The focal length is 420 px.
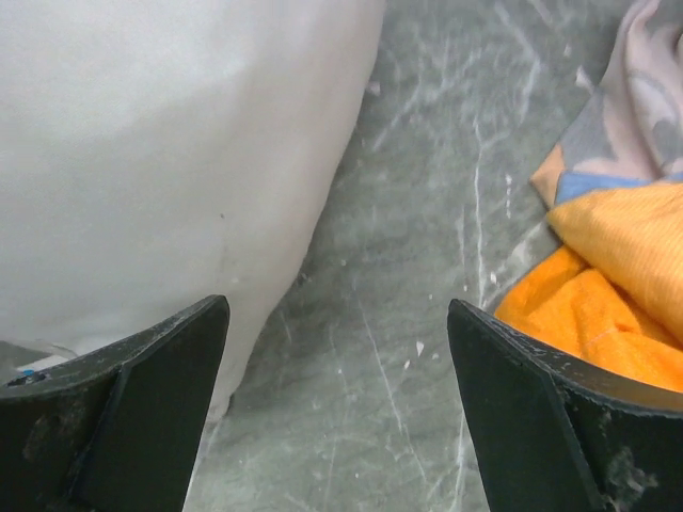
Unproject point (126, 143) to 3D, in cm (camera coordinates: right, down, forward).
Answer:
(-6.2, -3.4, 12.0)

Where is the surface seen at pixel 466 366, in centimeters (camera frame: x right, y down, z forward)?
(3.9, 3.3, 13.0)

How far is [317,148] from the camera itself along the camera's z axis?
0.183 m

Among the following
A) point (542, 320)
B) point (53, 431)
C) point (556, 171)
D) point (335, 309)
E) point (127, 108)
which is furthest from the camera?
point (556, 171)

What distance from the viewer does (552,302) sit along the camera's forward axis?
0.713 feet

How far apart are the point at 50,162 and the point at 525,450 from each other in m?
0.142

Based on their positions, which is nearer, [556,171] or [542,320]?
[542,320]

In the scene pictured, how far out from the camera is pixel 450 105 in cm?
33.7

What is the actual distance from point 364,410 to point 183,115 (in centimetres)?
17.2

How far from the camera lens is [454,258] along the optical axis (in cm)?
27.1

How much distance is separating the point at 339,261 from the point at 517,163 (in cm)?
15.4

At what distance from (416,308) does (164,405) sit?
17.7 cm

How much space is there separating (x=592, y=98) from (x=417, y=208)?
184 mm

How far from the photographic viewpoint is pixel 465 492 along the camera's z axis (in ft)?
0.680

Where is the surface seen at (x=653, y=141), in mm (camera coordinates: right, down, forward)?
(210, -79, 276)

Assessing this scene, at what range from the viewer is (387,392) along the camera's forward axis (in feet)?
0.760

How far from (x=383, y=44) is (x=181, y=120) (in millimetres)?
305

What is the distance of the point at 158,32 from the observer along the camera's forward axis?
0.121 meters

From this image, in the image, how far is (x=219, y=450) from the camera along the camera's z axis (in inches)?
8.59

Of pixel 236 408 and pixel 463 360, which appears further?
pixel 236 408

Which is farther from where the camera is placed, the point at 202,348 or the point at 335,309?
the point at 335,309

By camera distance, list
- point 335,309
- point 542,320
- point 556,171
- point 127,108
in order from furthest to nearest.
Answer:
1. point 556,171
2. point 335,309
3. point 542,320
4. point 127,108

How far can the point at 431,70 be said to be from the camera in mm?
358
